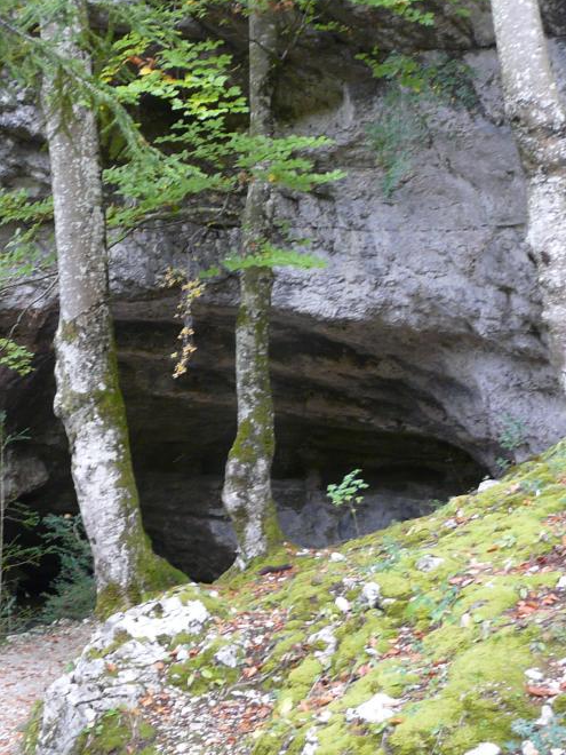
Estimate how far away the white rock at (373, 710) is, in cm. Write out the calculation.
Edges: (346, 715), (400, 700)
Physical span: about 23.1 cm
Apparent span = sqrt((400 - 346)^2 + (715 - 700)^2) = 56 px
Focal length: about 890 px
Distance = focal length * physical span / apparent span = 890 * 23.1 / 56 = 367.1 cm
